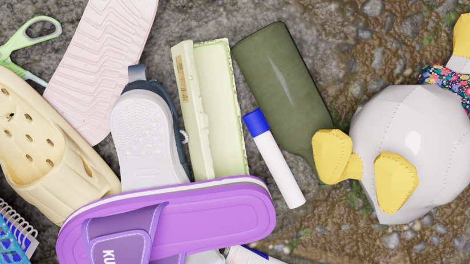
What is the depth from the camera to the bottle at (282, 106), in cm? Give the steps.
Edges: (245, 37), (316, 174)
Real size across the line of sight ≈ 18.8 cm
Apparent size = √((316 − 245)² + (174 − 37)²) = 154 px
Focal length ≈ 520 px
Distance from the camera = focal length × real size ÷ apparent size = 520 × 18.8 ÷ 154 = 63.5 cm
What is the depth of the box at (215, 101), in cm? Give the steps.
Edges: (199, 42), (222, 177)
Real size across the line of sight ≈ 16.8 cm
Apparent size = √((222 − 199)² + (177 − 42)²) = 137 px
Distance from the camera = focal length × real size ÷ apparent size = 520 × 16.8 ÷ 137 = 63.8 cm
